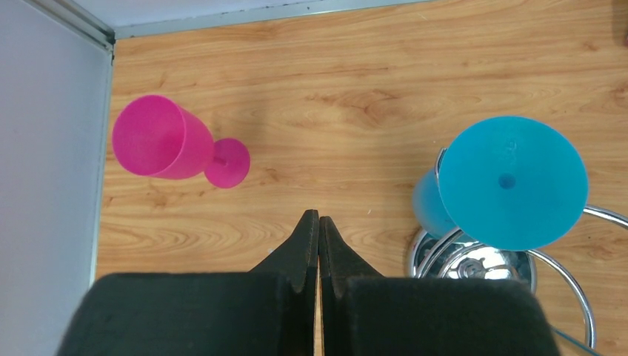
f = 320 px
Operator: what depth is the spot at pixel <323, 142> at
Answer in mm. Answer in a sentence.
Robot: The distance from the camera to the spot at pixel <323, 142> is 448 millimeters.
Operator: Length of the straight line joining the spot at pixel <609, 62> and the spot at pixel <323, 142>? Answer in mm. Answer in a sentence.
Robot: The segment joining the spot at pixel <609, 62> and the spot at pixel <323, 142> has a length of 369 millimeters.
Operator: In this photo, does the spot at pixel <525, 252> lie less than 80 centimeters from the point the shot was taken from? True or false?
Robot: true
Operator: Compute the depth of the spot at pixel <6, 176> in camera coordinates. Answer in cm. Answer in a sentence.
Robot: In camera coordinates, the spot at pixel <6, 176> has a depth of 42.6 centimeters.
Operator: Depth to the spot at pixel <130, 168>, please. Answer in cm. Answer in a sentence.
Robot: The estimated depth of the spot at pixel <130, 168> from the camera is 31.5 centimeters.
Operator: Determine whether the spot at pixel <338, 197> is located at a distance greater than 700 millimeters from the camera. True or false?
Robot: false
